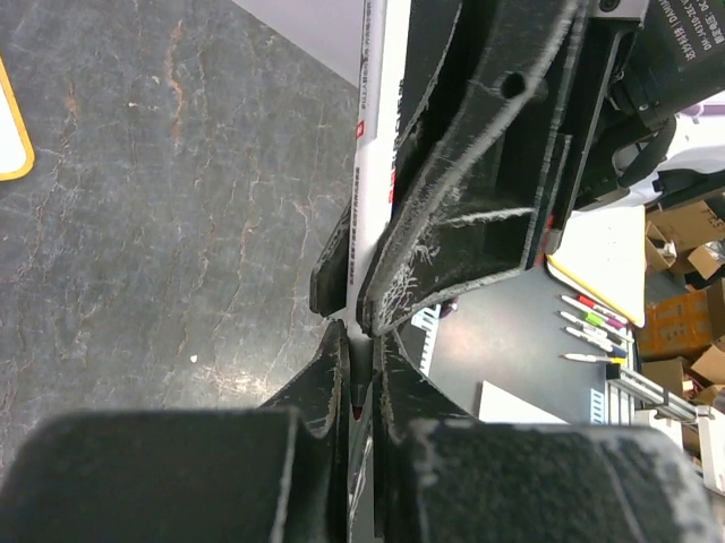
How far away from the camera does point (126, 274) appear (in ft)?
1.420

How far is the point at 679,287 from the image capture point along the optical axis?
9.078 ft

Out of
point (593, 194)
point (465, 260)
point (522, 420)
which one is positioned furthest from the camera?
point (522, 420)

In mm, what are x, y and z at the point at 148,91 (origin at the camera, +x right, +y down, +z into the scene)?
(-251, -207, 501)

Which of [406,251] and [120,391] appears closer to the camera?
[406,251]

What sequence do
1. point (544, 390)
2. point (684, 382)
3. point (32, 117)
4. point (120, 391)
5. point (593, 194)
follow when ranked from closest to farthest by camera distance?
point (593, 194)
point (120, 391)
point (32, 117)
point (544, 390)
point (684, 382)

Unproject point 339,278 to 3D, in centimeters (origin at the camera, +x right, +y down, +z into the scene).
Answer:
(-0.8, 0.2, 12.1)

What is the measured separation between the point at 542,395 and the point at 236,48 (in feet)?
2.197

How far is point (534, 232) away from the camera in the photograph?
15.7 cm

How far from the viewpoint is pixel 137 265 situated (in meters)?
0.440

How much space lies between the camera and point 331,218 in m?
0.582

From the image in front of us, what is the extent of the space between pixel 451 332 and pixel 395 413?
22.35 inches

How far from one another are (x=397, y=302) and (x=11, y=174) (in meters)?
0.426

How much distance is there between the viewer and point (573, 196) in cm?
16.5

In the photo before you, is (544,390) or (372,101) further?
(544,390)

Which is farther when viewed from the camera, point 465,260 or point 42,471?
point 465,260

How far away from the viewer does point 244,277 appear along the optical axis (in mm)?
495

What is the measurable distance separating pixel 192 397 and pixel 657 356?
2.510 meters

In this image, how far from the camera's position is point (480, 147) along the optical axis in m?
0.122

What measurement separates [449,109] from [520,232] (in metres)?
0.050

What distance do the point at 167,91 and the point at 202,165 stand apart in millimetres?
99

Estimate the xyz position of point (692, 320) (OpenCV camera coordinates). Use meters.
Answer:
(1.620, 0.241, 2.204)

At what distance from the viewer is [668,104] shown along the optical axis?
0.194 m
